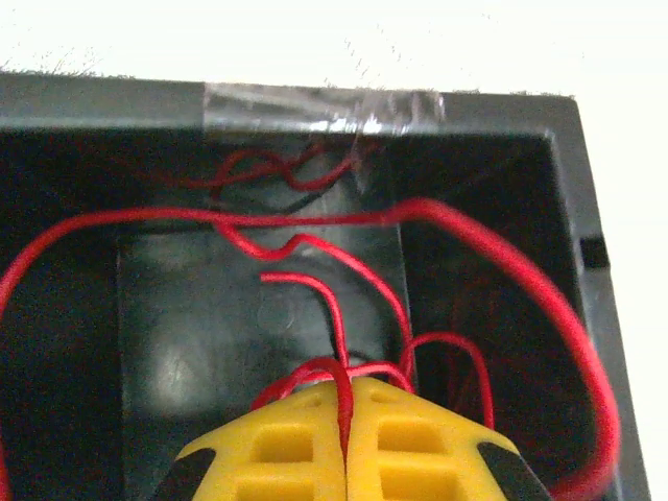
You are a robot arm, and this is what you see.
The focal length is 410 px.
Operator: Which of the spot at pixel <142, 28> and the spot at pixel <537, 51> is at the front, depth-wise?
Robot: spot at pixel <142, 28>
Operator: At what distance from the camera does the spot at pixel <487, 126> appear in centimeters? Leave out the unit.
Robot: 7.9
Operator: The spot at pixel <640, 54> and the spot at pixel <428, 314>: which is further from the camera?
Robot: spot at pixel <640, 54>
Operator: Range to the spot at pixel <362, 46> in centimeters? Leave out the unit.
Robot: 16.4
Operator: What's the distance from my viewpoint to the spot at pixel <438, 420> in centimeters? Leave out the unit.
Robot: 7.1
